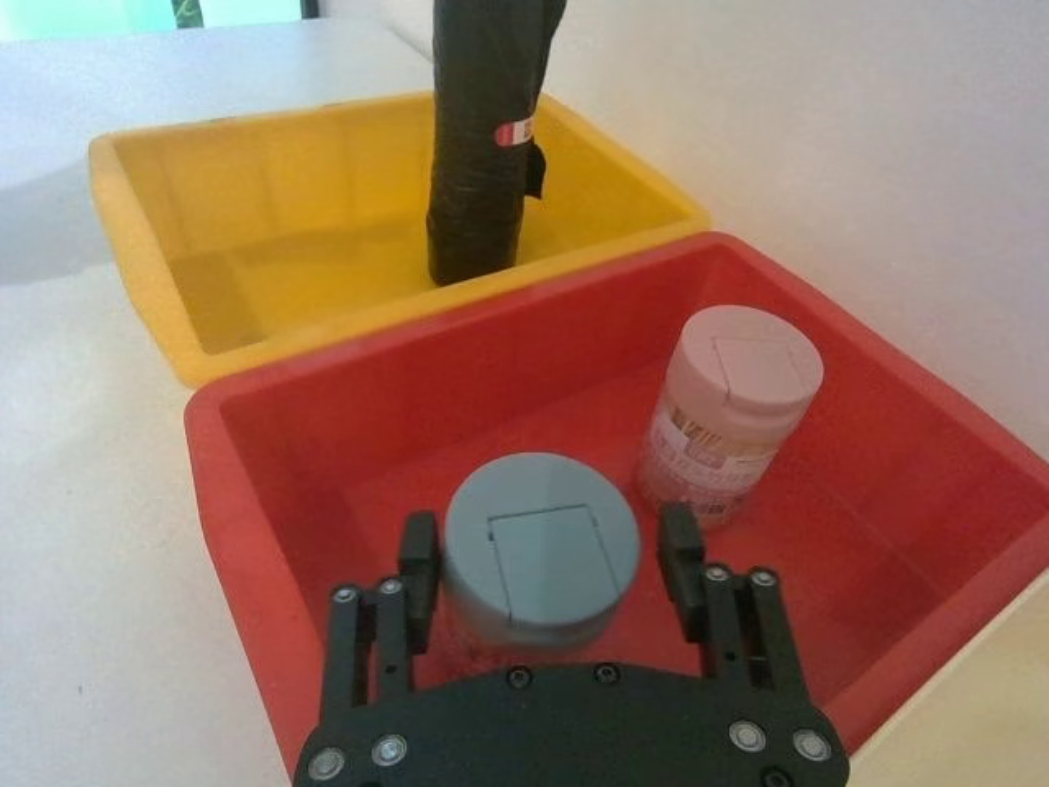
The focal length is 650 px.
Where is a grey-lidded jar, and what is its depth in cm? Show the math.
Location: (541, 550)
Edge pixels: (444, 568), (639, 544)
Size in the image = √((639 - 444)² + (568 - 544)²) = 196 px
Physical size ≈ 4.9 cm
Depth = focal length × physical size / size in the image = 650 × 4.9 / 196 = 16.3 cm
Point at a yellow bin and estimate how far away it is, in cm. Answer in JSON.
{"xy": [297, 215], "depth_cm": 34.8}
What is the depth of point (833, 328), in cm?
25.0
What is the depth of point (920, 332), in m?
0.294
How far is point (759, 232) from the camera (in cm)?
34.9
